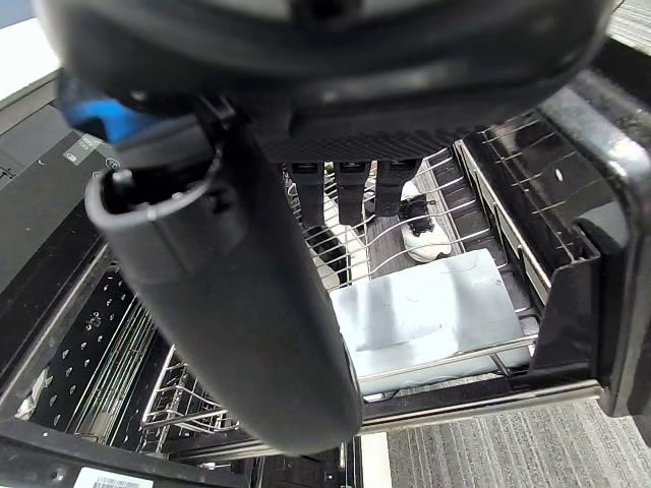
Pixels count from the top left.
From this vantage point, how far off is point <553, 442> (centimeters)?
The camera is 51.4 cm from point <553, 442>.
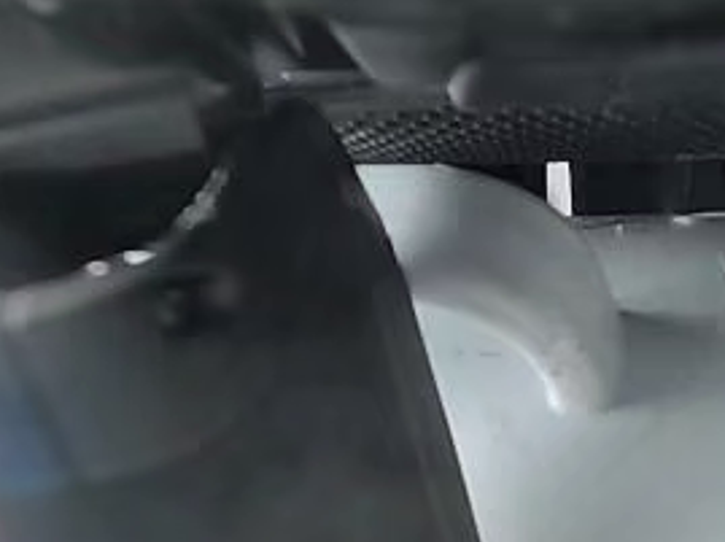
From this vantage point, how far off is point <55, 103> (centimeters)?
The camera is 5.8 cm from point <55, 103>.
